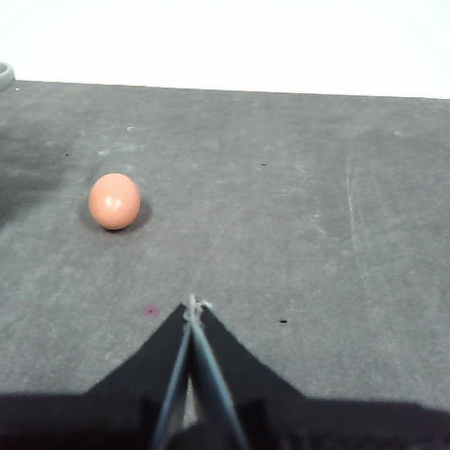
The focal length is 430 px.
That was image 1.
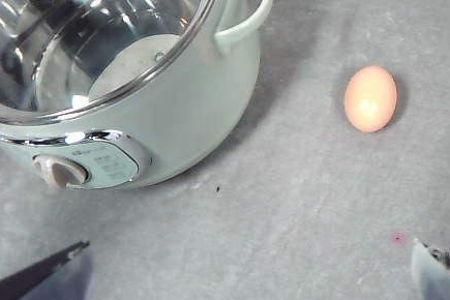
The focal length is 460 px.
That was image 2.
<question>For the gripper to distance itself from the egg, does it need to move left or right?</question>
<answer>left</answer>
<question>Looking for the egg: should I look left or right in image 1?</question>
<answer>left</answer>
